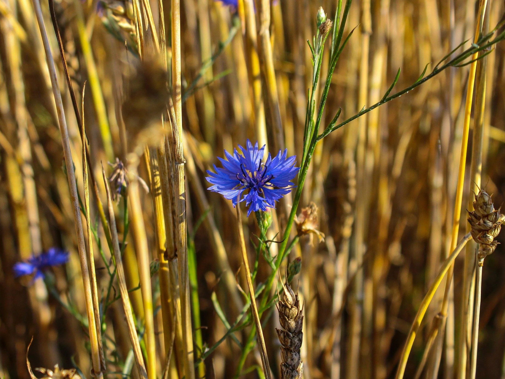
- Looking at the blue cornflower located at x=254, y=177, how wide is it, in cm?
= 4
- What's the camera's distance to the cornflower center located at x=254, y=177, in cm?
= 23
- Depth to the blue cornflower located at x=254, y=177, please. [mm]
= 231
